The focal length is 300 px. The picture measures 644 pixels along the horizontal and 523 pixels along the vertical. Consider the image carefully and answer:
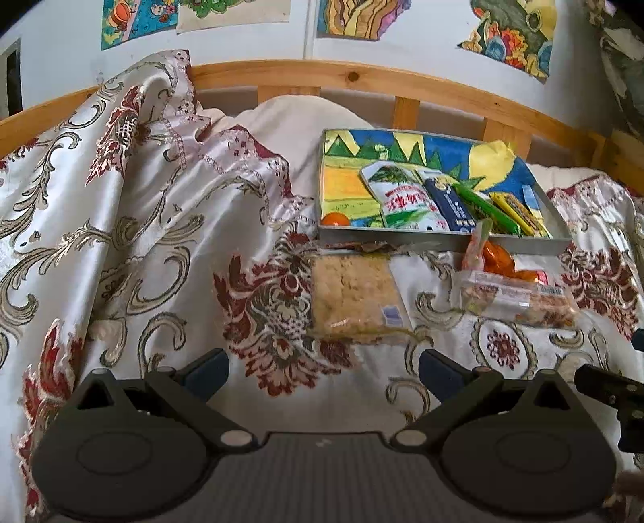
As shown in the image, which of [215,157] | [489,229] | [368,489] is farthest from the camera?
[215,157]

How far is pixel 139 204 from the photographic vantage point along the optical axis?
301 mm

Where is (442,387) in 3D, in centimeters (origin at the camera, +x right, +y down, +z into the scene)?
(4.9, 4.4, 11.0)

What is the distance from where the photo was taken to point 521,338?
0.754 feet

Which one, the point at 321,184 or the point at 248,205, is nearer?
the point at 248,205

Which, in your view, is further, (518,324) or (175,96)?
(175,96)

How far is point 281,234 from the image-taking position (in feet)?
1.05

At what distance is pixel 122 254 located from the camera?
0.26 metres

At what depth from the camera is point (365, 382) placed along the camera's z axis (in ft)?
0.67

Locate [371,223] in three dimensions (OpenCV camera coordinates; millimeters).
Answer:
(58, -69, 360)

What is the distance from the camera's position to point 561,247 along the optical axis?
0.31 m

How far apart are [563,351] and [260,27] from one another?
2.334 feet

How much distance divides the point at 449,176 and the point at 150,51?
2.316 feet

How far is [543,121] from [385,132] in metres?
0.37

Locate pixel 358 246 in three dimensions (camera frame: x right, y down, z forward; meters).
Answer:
(0.036, -0.035, 0.312)

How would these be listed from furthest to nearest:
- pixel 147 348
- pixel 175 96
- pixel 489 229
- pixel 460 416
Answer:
pixel 175 96
pixel 489 229
pixel 147 348
pixel 460 416

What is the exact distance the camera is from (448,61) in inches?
17.81

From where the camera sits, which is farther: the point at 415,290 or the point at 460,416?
the point at 415,290

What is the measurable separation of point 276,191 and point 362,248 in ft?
0.47

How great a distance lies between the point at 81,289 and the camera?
0.16 m

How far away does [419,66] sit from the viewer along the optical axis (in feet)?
1.54

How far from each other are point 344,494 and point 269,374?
0.16 meters

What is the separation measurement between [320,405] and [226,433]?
13.1 centimetres
